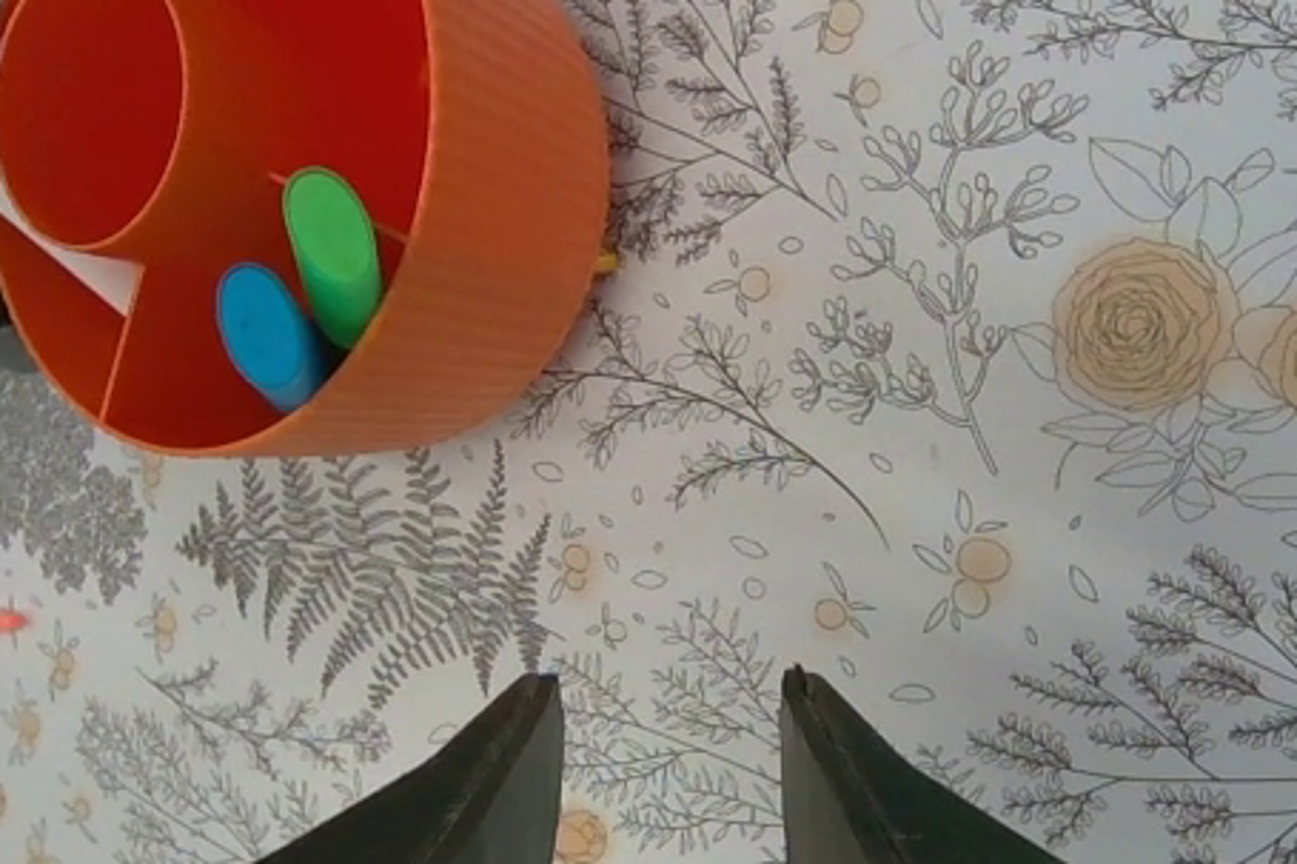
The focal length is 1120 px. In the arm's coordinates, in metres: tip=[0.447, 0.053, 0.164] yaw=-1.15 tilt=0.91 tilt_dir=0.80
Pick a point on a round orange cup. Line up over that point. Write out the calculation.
Round orange cup: at (149, 106)
Where the gripper would land: (933, 606)
Gap right in the picture: about -0.168 m
Gap up in the picture: about 0.121 m
Picture right, in the arm's axes = (cos(yaw), sin(yaw)) = (cos(-1.15), sin(-1.15)) = (0.408, -0.913)
Picture up, in the arm's axes = (-sin(yaw), cos(yaw)) = (0.913, 0.408)
Move = gap right * picture right + gap up * picture up = -0.168 * (0.408, -0.913) + 0.121 * (0.913, 0.408) = (0.042, 0.203) m
Target = tip + move = (0.447, 0.053) + (0.042, 0.203) = (0.489, 0.256) m
Distance to move = sqrt(0.042^2 + 0.203^2) = 0.207 m
Already lined up (within 0.02 m)? 0.207 >= 0.02, so no
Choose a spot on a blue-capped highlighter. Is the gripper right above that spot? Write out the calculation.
Blue-capped highlighter: at (275, 349)
Where the gripper would land: (933, 606)
Gap right in the picture: about -0.104 m
Gap up in the picture: about 0.056 m
Picture right, in the arm's axes = (cos(yaw), sin(yaw)) = (cos(-1.15), sin(-1.15)) = (0.408, -0.913)
Picture up, in the arm's axes = (-sin(yaw), cos(yaw)) = (0.913, 0.408)
Move = gap right * picture right + gap up * picture up = -0.104 * (0.408, -0.913) + 0.056 * (0.913, 0.408) = (0.009, 0.118) m
Target = tip + move = (0.447, 0.053) + (0.009, 0.118) = (0.456, 0.171) m
Distance to move = sqrt(0.009^2 + 0.118^2) = 0.118 m
Lined up (within 0.02 m)? 0.118 >= 0.02, so no
